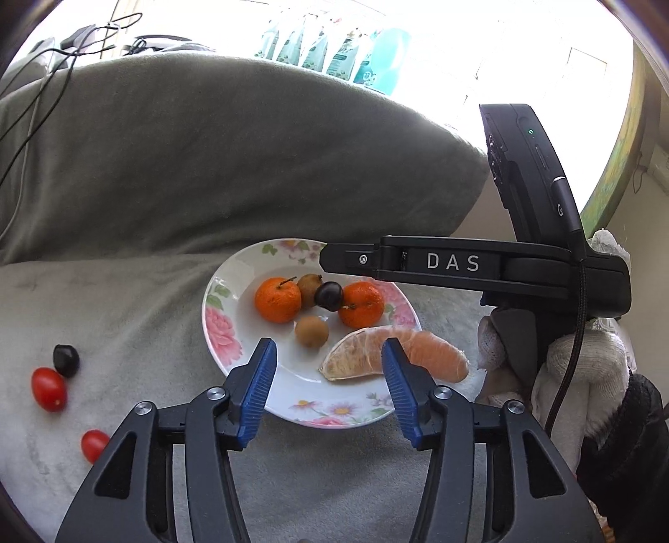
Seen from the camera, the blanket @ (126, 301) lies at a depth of 16.8 cm.
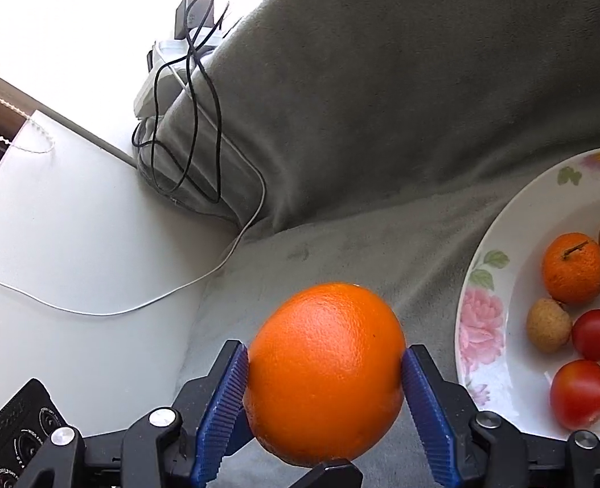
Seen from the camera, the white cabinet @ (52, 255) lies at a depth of 39.7 cm.
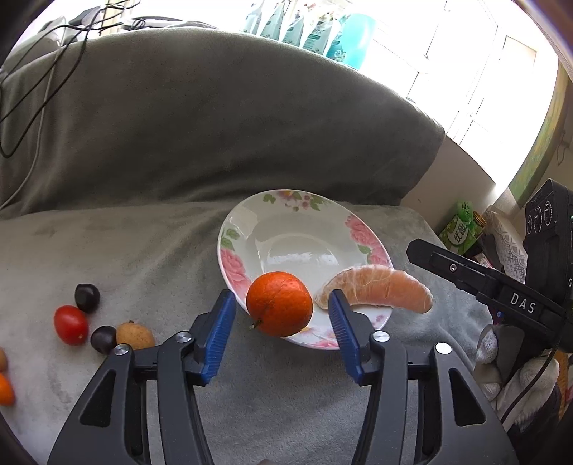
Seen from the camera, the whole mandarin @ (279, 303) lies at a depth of 10.8 cm.
